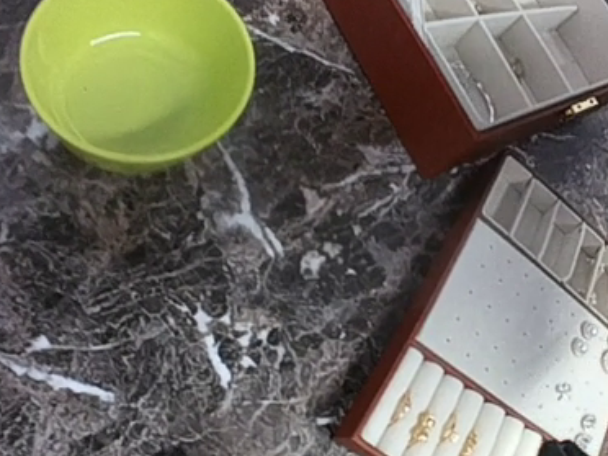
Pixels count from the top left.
1. How much greater is the camera distance to the surface at column 576, row 250 than to the surface at column 95, row 182, in centimetres? Just the number.
6.8
2. How much distance separates the camera from the surface at column 198, row 165, in centimetres? Just the number.
29.4
3. distance from camera to the surface at column 460, row 38, in centimetres? Just the number.
37.1
4. What's the z-distance of the surface at column 404, row 272 from the camera, in centimetres? Just the number.
31.6
5. For this image, determine the depth of the surface at column 247, row 376. Measure in centimetres. Just the number.
26.7
6. i need the depth for the surface at column 471, row 53
Measure in centimetres. Just the number.
37.2
